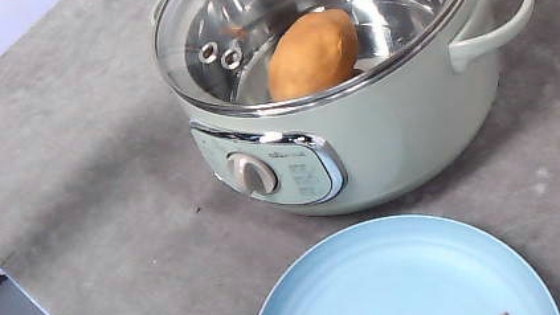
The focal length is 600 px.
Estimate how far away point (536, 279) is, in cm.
37.0
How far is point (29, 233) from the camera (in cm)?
60.7
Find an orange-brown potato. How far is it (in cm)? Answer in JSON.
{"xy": [314, 58], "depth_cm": 44.3}
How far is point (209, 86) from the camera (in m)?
0.456
